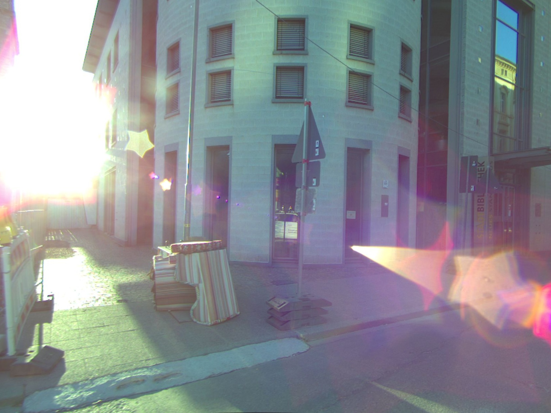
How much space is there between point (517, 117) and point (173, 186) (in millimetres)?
13522

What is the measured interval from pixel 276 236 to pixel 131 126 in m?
7.53

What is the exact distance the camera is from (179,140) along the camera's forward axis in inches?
386

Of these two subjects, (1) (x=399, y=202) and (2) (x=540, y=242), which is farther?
(2) (x=540, y=242)

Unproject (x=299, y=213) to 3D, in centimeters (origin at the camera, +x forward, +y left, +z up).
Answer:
(469, -32, -10)

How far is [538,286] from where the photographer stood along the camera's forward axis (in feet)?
25.8

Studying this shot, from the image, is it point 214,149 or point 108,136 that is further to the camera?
point 108,136

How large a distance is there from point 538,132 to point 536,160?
6.11 ft

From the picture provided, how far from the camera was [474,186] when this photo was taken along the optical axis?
10.6m

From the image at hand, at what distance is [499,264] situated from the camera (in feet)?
33.3

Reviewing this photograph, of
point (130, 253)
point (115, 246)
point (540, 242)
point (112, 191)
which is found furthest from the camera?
point (112, 191)

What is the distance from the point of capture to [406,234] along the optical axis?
35.1 ft

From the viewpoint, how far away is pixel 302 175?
472 centimetres

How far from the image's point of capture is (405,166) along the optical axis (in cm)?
1067

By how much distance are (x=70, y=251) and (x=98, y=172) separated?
11047 millimetres

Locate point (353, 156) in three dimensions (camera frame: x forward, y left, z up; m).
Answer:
(11.26, -2.53, 1.59)

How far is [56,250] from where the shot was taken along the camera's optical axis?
10.8m

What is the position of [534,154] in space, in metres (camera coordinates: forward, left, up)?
(12.39, -9.07, 1.77)

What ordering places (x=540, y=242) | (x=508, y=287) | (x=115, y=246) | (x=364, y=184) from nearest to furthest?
(x=508, y=287) → (x=364, y=184) → (x=115, y=246) → (x=540, y=242)

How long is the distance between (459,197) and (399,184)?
2.16m

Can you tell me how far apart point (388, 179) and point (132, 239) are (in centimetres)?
999

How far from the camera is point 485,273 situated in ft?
28.7
